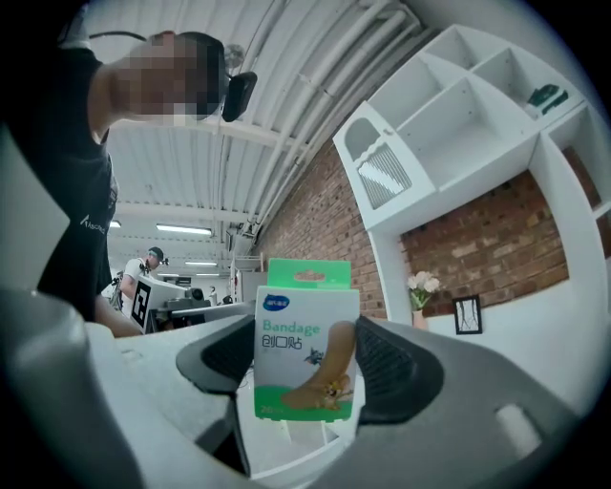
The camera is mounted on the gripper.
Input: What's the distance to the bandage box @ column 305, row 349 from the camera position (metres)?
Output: ~0.092 metres
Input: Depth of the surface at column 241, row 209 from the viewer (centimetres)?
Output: ~311.9 centimetres
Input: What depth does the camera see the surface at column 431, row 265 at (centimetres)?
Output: ~59.5 centimetres
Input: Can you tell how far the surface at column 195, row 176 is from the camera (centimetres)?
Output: ~202.0 centimetres
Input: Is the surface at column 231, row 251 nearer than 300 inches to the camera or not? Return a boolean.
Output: true
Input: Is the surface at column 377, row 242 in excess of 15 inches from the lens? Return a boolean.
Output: true
